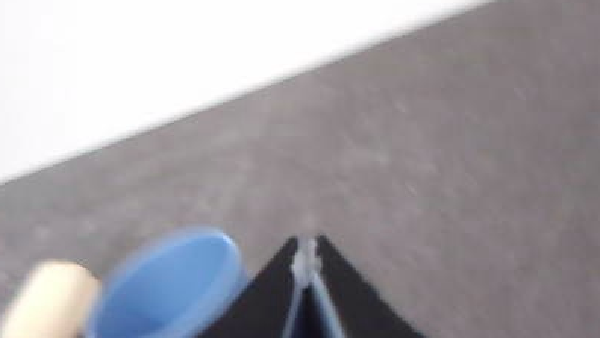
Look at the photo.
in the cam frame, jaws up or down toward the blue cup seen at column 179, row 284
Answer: Down.
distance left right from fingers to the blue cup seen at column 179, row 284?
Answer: Left 0.069 m.
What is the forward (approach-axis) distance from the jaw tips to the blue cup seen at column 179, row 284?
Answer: Roughly 0.198 m.
